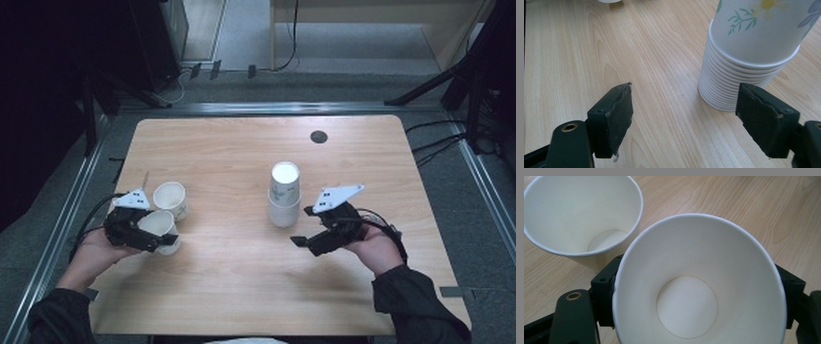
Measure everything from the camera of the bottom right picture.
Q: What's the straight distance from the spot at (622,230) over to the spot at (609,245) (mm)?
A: 22 millimetres.
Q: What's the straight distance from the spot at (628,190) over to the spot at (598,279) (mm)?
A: 75 millimetres.
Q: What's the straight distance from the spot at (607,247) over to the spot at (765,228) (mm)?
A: 203 millimetres.
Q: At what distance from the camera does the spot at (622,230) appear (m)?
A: 0.171 metres.
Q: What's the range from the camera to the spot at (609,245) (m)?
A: 0.165 metres.
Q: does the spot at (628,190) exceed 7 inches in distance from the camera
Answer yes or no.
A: No.
